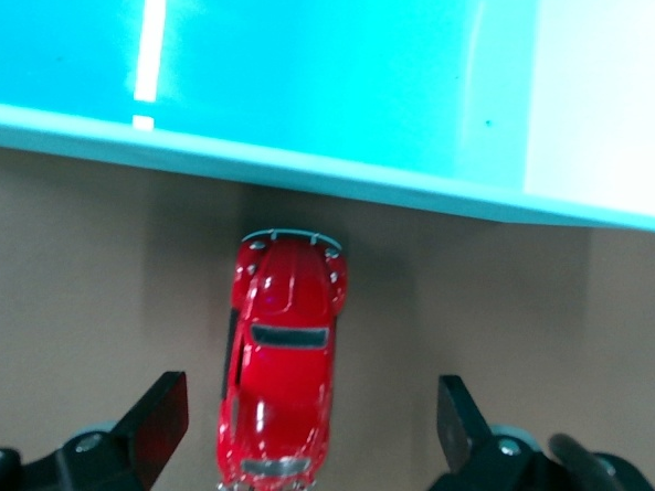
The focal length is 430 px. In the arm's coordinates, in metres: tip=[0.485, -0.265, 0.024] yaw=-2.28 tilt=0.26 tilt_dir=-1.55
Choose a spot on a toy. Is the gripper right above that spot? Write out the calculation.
Toy: at (281, 363)
Going straight down, the gripper lands at: (315, 383)
Error right in the picture ≈ -0.013 m
Error up in the picture ≈ 0.009 m
Picture right, in the arm's axes = (cos(yaw), sin(yaw)) = (cos(-2.28), sin(-2.28)) = (-0.651, -0.759)
Picture up, in the arm's axes = (-sin(yaw), cos(yaw)) = (0.759, -0.651)
Move = error right · picture right + error up · picture up = -0.013 · (-0.651, -0.759) + 0.009 · (0.759, -0.651) = (0.015, 0.004) m
New position = tip + move = (0.485, -0.265) + (0.015, 0.004) = (0.500, -0.261) m
Length of the move = √(0.015² + 0.004²) = 0.016 m
Lined up (within 0.02 m)? 0.016 < 0.02, so yes
